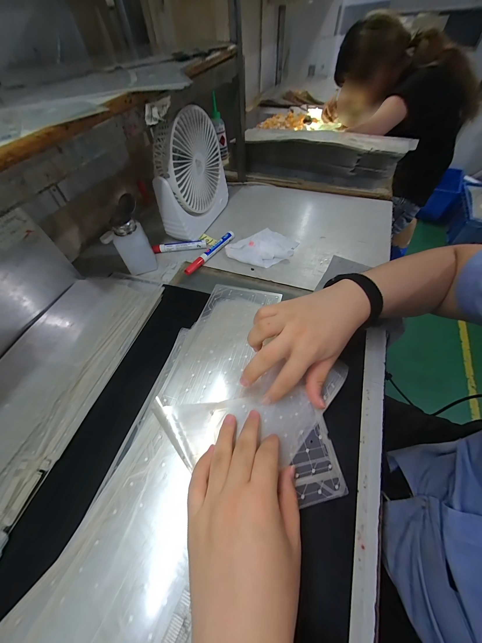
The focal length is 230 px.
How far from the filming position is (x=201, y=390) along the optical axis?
268 millimetres

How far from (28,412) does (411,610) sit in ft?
1.794

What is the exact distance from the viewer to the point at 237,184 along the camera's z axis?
636 mm

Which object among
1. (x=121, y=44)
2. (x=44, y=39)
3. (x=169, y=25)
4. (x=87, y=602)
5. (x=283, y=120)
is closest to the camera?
(x=87, y=602)

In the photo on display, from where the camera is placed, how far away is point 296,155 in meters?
0.611

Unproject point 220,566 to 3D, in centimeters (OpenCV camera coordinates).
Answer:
(-1.4, 16.5, 15.1)

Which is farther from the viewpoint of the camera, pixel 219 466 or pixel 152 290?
pixel 152 290

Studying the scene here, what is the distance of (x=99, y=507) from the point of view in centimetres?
21.4

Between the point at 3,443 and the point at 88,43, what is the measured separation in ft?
2.375

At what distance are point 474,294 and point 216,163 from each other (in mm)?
503

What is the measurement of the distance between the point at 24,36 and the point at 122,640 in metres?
0.761

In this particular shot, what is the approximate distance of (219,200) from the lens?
0.526m

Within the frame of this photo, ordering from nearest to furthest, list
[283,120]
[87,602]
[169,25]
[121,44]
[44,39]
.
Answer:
[87,602] → [44,39] → [121,44] → [169,25] → [283,120]

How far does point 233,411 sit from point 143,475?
10.7 centimetres

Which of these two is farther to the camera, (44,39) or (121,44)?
(121,44)

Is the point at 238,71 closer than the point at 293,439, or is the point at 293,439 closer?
the point at 293,439

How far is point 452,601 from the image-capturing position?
0.257 metres

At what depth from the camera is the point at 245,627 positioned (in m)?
0.134

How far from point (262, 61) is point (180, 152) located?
1.193 metres

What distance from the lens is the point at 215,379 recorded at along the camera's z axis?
0.274 meters

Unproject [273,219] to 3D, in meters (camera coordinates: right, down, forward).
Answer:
(0.079, -0.250, 0.551)

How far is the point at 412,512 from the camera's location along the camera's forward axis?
1.042 feet

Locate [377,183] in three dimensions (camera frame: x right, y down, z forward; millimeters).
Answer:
(360, -362, 592)
